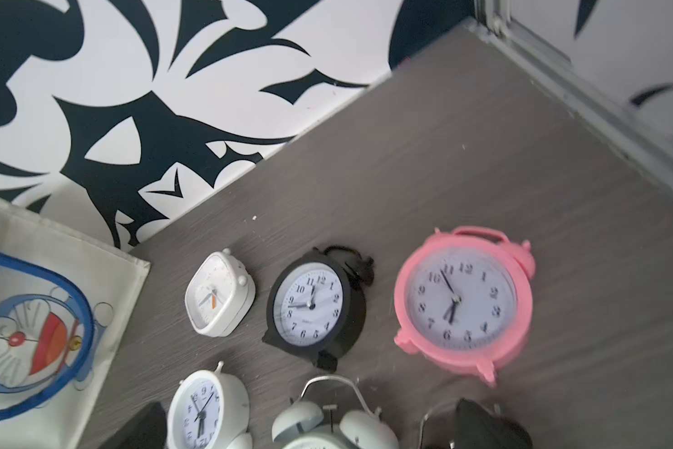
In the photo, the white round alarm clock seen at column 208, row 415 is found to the left of the gripper.
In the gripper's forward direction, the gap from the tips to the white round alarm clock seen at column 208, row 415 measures 160 mm.
